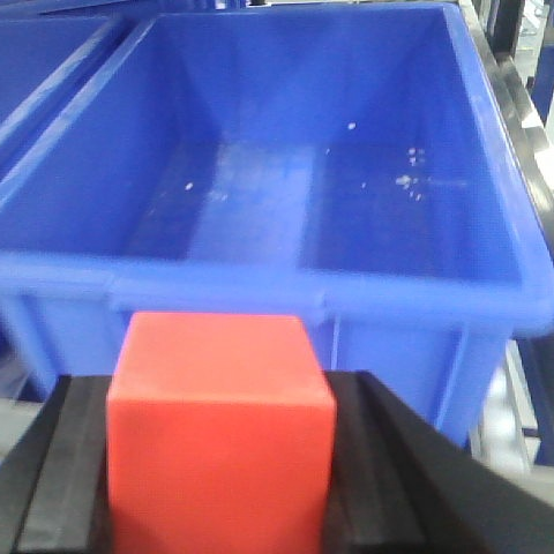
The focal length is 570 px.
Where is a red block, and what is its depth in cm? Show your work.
Pixel: (221, 403)
Edges: (109, 433), (332, 433)
Size in pixels = 332 − 109 = 223 px
True size ≈ 3.0 cm
Distance from the camera = focal length × true size / size in pixels = 570 × 3.0 / 223 = 7.7 cm
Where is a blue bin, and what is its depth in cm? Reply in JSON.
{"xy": [254, 161], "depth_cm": 73.4}
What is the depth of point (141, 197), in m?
0.655
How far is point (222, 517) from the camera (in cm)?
8.3
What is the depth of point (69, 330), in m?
0.396
